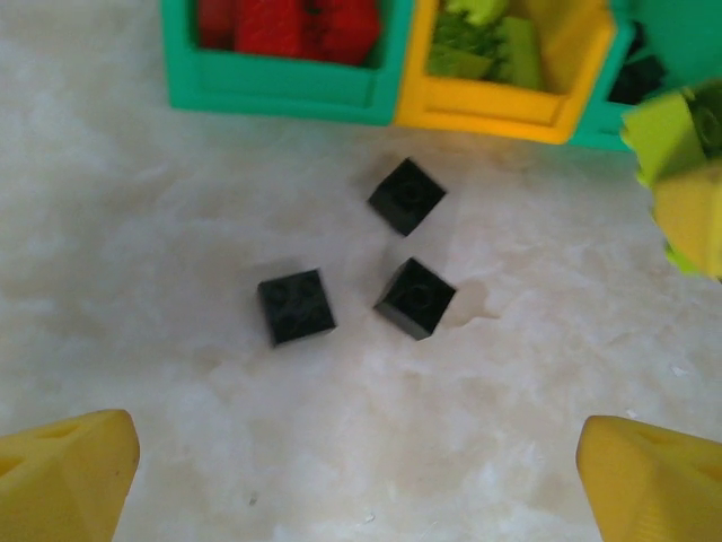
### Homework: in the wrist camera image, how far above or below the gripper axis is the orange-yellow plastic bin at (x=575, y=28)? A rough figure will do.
Up 4 inches.

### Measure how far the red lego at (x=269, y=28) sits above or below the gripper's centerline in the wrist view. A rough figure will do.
Up 3 inches.

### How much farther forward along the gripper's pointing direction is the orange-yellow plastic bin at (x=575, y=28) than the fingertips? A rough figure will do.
~9 inches.

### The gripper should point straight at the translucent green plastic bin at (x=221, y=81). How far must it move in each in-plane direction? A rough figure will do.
Left 3 inches; up 2 inches.

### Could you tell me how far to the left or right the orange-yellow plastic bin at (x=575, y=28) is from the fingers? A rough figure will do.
Right 5 inches.

